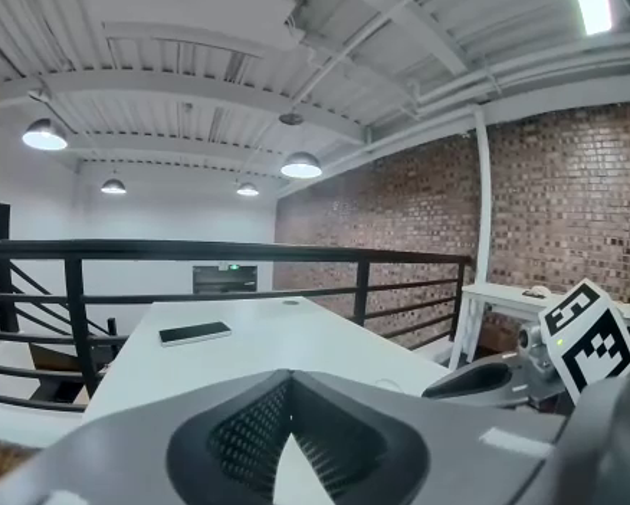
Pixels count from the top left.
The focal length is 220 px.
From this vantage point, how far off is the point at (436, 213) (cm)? Close to 248.5cm.
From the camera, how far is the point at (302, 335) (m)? 0.519m.
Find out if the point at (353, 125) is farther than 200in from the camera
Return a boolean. False
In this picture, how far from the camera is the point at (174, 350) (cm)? Depth: 35.6cm.
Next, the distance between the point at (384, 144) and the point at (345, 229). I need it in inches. Roughly 60.8in in a straight line.
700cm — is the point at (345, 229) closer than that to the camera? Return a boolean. True
